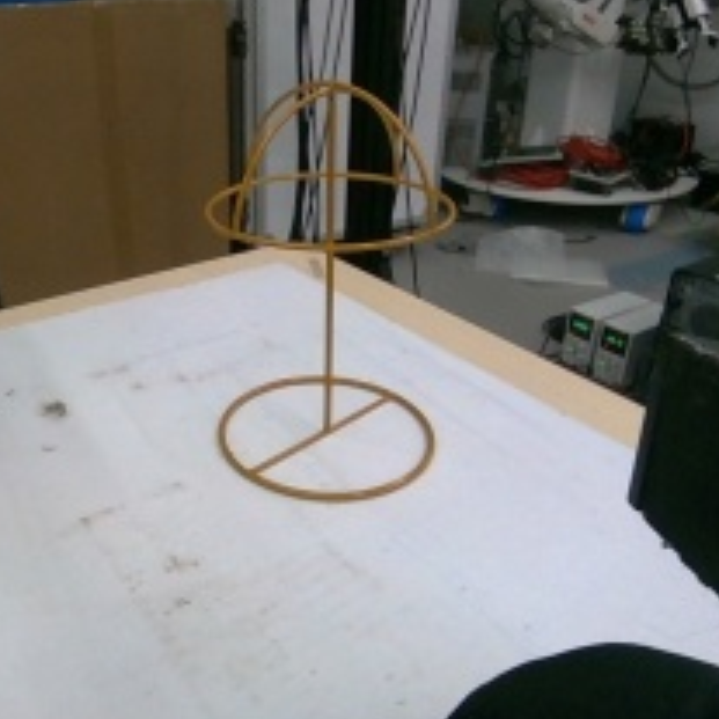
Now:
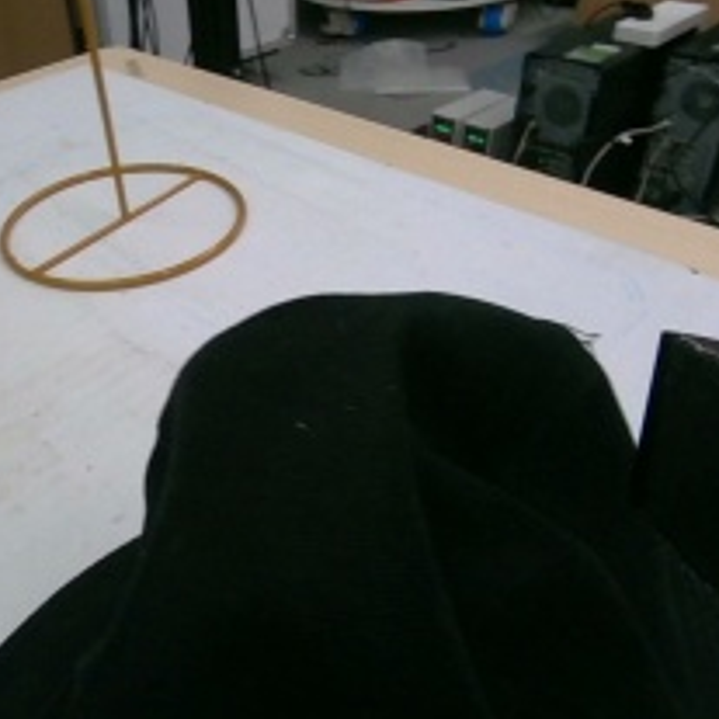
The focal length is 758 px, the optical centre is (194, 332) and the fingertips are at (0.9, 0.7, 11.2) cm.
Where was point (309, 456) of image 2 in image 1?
out of view
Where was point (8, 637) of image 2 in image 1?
out of view
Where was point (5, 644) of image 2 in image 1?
out of view
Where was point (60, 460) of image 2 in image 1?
[288, 659]
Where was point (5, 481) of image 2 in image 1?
[242, 669]
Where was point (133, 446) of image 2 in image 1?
[350, 658]
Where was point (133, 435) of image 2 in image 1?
[349, 648]
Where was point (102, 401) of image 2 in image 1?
[319, 609]
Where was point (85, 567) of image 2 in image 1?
out of view
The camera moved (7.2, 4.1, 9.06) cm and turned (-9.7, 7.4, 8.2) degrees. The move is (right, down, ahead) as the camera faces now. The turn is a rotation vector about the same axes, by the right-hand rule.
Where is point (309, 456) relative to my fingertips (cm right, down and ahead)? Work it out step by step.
Match in image 1: out of view, so can't triangulate
Depth ≈ 8.6 cm
Right of the camera = (x - centre x) · depth / focal length = (309 - 194) · 8.6 / 758 = 1.3 cm
Down from the camera = (y - centre y) · depth / focal length = (456 - 332) · 8.6 / 758 = 1.4 cm
Offset = (right, down, depth) - fingertips = (1.3, 1.4, 8.6) - (0.9, 0.7, 11.2) = (0.4, 0.7, -2.6) cm
Between the fingers? maybe
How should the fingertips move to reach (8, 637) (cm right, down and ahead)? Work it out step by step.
Match in image 1: out of view, so can't triangulate
Depth ≈ 23.7 cm
Right of the camera = (x - centre x) · depth / focal length = (8 - 194) · 23.7 / 758 = -5.8 cm
Down from the camera = (y - centre y) · depth / focal length = (637 - 332) · 23.7 / 758 = 9.5 cm
Offset = (right, down, depth) - fingertips = (-5.8, 9.5, 23.7) - (0.9, 0.7, 11.2) = (-6.7, 8.8, 12.5) cm
Between the fingers? no
